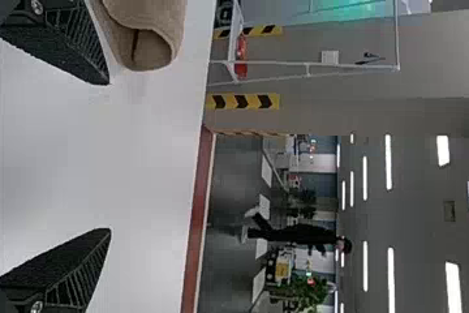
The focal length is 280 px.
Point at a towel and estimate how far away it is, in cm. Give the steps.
Pixel: (142, 22)
Edges: (106, 35), (183, 35)
Size in pixels = 183 - 106 = 77 px
Real size: about 8.6 cm
Distance from the camera = focal length * real size / size in pixels = 280 * 8.6 / 77 = 31.3 cm
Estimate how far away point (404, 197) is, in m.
4.977
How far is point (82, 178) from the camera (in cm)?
29.4
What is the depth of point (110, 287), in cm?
34.1
